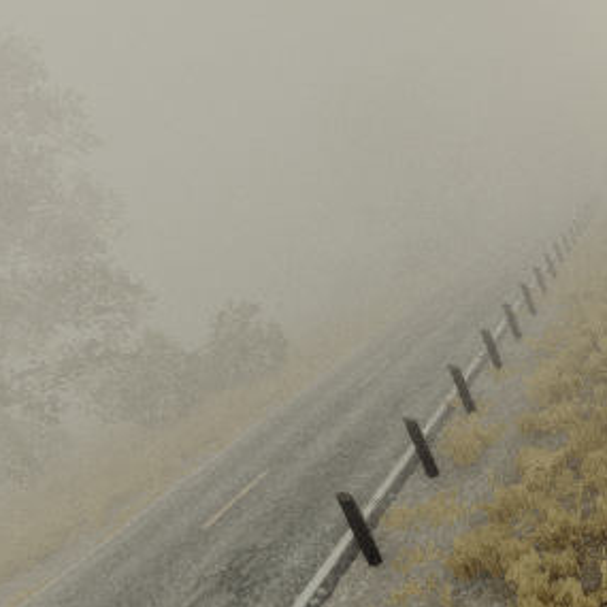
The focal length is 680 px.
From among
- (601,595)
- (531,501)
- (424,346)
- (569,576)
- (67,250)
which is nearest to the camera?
(601,595)

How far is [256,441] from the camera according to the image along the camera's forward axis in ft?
58.0

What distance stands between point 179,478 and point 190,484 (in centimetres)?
239

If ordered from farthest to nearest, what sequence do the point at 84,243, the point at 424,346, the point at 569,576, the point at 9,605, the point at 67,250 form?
the point at 67,250 > the point at 84,243 > the point at 424,346 > the point at 9,605 > the point at 569,576

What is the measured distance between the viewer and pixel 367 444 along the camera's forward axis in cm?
1302

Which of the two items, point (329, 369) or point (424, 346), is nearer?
point (424, 346)

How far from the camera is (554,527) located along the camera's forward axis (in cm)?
663

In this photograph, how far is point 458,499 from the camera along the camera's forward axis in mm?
9108

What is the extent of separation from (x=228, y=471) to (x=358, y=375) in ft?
19.2

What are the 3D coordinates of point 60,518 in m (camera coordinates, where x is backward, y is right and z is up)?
(-18.16, -5.95, -5.55)

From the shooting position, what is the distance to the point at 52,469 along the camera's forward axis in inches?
1113

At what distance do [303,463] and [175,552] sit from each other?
9.98 feet

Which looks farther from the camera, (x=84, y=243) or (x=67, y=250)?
(x=67, y=250)

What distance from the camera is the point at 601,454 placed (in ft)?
25.6

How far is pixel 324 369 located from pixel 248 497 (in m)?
13.3

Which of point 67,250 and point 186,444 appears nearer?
point 186,444

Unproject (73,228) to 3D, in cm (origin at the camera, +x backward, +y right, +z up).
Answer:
(-2599, -756, 231)

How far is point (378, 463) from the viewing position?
11.7 meters

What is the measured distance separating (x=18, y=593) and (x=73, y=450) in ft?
65.7

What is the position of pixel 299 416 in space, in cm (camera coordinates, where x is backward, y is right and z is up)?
(-1831, -2, -309)
